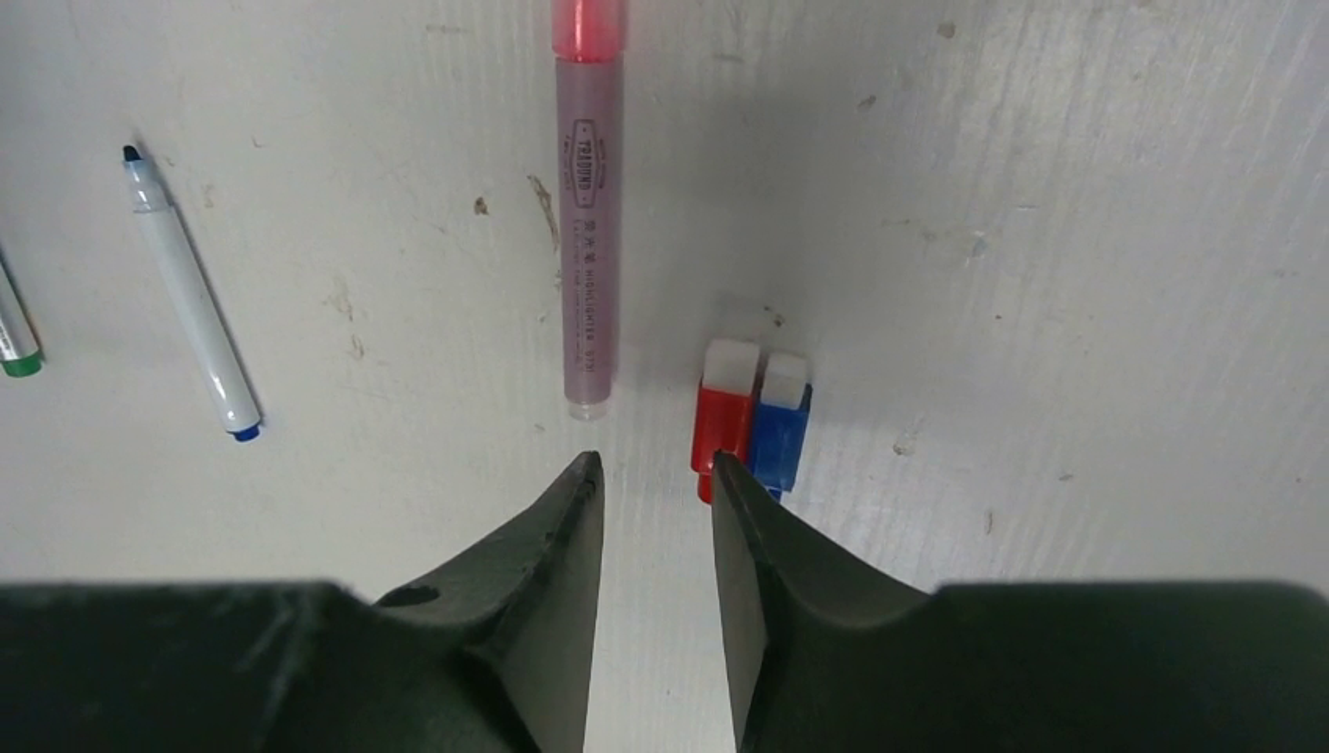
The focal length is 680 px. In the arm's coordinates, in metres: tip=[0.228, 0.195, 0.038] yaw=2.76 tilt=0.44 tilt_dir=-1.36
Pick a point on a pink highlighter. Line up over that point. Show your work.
Pink highlighter: at (597, 344)
Going straight down, the gripper lands at: (684, 410)
Gap right in the image ≈ -0.019 m
Gap up in the image ≈ 0.018 m
Image right, in the arm's axes = (cos(yaw), sin(yaw)) = (cos(2.76), sin(2.76)) = (-0.928, 0.372)
Image up, in the arm's axes = (-sin(yaw), cos(yaw)) = (-0.372, -0.928)
Move = gap right × image right + gap up × image up = -0.019 × (-0.928, 0.372) + 0.018 × (-0.372, -0.928) = (0.011, -0.024) m
Target = tip + move = (0.228, 0.195) + (0.011, -0.024) = (0.239, 0.171) m
Distance to move = √(0.011² + (-0.024)²) = 0.026 m
Lined up already (within 0.02 m)? 0.026 ≥ 0.02, so no
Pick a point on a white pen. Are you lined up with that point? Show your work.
White pen: at (159, 220)
Going straight down, the gripper lands at: (684, 410)
Gap right in the image ≈ -0.137 m
Gap up in the image ≈ 0.041 m
Image right, in the arm's axes = (cos(yaw), sin(yaw)) = (cos(2.76), sin(2.76)) = (-0.928, 0.372)
Image up, in the arm's axes = (-sin(yaw), cos(yaw)) = (-0.372, -0.928)
Move = gap right × image right + gap up × image up = -0.137 × (-0.928, 0.372) + 0.041 × (-0.372, -0.928) = (0.112, -0.089) m
Target = tip + move = (0.228, 0.195) + (0.112, -0.089) = (0.340, 0.106) m
Distance to move = √(0.112² + (-0.089)²) = 0.143 m
Lined up (within 0.02 m)? 0.143 ≥ 0.02, so no
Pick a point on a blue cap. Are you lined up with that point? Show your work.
Blue cap: at (778, 422)
Going straight down, the gripper lands at: (684, 410)
Gap right in the image ≈ 0.025 m
Gap up in the image ≈ 0.008 m
Image right, in the arm's axes = (cos(yaw), sin(yaw)) = (cos(2.76), sin(2.76)) = (-0.928, 0.372)
Image up, in the arm's axes = (-sin(yaw), cos(yaw)) = (-0.372, -0.928)
Move = gap right × image right + gap up × image up = 0.025 × (-0.928, 0.372) + 0.008 × (-0.372, -0.928) = (-0.026, 0.002) m
Target = tip + move = (0.228, 0.195) + (-0.026, 0.002) = (0.202, 0.197) m
Distance to move = √((-0.026)² + 0.002²) = 0.026 m
Lined up (within 0.02 m)? 0.026 ≥ 0.02, so no
